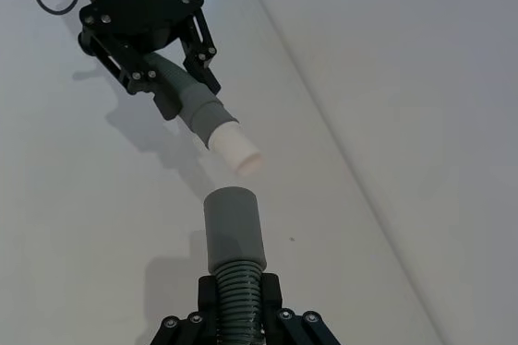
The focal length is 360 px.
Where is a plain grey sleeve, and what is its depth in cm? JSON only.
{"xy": [234, 226], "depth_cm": 17.2}
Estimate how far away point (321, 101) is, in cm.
54.3
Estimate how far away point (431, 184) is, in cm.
43.9
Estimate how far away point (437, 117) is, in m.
0.425
